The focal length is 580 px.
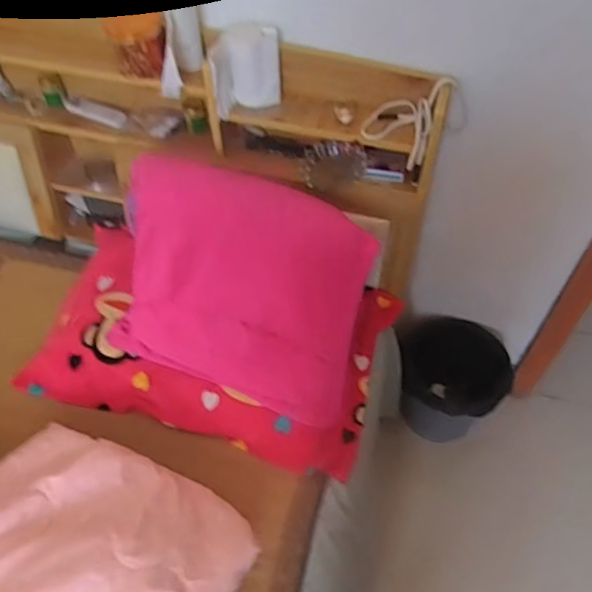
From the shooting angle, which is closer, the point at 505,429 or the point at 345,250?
the point at 345,250

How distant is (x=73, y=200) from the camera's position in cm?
140.6

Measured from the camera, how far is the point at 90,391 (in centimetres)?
118.5

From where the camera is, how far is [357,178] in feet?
3.622

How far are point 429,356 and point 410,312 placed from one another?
0.132 m

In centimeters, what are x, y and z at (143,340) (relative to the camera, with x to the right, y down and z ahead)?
(-30.9, 9.1, 117.3)

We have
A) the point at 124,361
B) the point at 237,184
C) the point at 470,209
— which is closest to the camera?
the point at 237,184

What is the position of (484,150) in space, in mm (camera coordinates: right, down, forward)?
(461, -356, 1409)

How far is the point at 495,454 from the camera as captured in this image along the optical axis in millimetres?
1531

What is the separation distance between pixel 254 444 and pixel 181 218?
0.453 m

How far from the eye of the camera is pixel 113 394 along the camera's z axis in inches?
46.27

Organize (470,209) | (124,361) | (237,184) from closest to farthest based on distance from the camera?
(237,184)
(124,361)
(470,209)

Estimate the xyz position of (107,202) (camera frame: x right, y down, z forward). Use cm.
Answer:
(-44.4, -22.0, 136.1)

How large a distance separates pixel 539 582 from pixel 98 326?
1.254 meters

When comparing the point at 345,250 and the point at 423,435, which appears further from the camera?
the point at 423,435

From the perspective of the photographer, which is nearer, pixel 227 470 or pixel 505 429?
pixel 227 470

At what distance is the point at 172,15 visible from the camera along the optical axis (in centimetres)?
99.1

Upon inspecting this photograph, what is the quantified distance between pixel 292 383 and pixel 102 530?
401 millimetres

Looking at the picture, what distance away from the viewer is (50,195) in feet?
4.437

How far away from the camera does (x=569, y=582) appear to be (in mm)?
1421

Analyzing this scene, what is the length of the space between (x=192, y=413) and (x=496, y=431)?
33.56 inches

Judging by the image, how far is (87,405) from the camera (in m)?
1.178

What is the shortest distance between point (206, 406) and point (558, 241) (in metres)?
0.927
